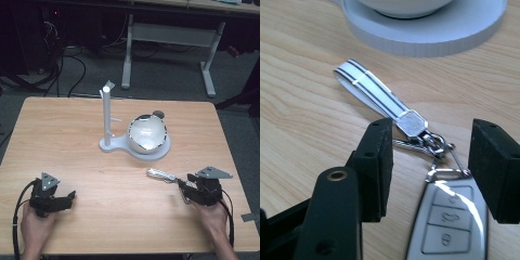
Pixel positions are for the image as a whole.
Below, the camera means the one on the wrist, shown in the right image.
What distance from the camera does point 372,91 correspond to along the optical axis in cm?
16.6

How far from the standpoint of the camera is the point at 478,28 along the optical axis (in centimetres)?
20.3

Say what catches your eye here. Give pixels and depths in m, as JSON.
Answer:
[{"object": "silver car key fob", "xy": [448, 222], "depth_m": 0.117}]

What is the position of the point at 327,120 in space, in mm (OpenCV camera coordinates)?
(-46, -7, 180)

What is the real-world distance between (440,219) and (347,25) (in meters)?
0.210

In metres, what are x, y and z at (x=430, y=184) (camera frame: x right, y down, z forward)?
(0.023, 0.031, 0.131)

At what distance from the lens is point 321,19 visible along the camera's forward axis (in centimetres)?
25.4

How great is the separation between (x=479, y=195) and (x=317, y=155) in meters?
0.107

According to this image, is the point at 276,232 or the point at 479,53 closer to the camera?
the point at 276,232

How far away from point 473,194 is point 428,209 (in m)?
0.026

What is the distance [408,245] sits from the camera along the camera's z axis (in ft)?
0.380

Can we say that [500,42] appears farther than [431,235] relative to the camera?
Yes

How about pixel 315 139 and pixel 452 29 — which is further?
pixel 452 29

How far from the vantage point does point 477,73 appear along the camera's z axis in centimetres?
19.2

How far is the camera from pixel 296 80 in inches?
8.13

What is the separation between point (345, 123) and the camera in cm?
17.8

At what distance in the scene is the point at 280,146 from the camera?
0.172 metres

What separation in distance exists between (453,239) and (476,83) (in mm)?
123
